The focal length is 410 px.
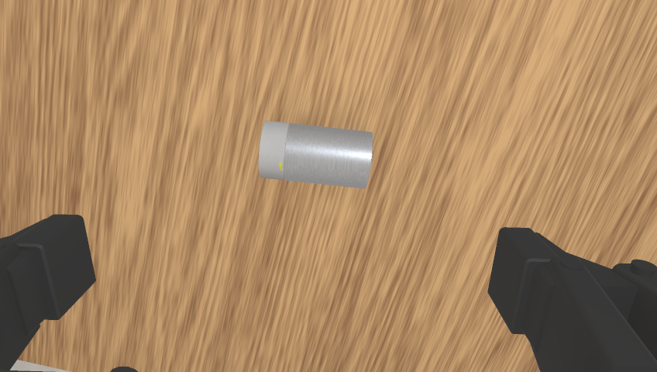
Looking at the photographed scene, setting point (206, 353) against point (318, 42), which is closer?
point (318, 42)

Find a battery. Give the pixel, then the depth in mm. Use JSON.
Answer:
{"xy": [315, 154], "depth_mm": 221}

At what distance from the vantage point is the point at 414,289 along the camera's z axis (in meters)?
0.282

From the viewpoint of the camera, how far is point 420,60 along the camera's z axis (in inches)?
9.33

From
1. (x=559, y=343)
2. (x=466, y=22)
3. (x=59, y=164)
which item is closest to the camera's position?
(x=559, y=343)

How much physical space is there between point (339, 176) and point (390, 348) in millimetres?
146

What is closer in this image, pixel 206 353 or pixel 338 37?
pixel 338 37

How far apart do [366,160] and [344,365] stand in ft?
0.543

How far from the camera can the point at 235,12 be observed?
0.757ft

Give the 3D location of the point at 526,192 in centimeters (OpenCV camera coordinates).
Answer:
(12.5, 0.4, 26.0)

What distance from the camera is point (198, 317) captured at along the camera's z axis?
291mm

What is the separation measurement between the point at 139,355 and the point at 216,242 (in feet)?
0.365

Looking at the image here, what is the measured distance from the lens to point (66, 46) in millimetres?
238

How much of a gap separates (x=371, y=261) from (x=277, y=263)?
0.063m

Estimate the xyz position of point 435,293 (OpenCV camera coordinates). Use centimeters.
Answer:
(7.3, 7.4, 28.2)

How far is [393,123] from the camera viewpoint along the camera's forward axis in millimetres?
248

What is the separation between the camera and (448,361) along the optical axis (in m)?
0.299

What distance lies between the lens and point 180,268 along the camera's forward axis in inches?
11.01
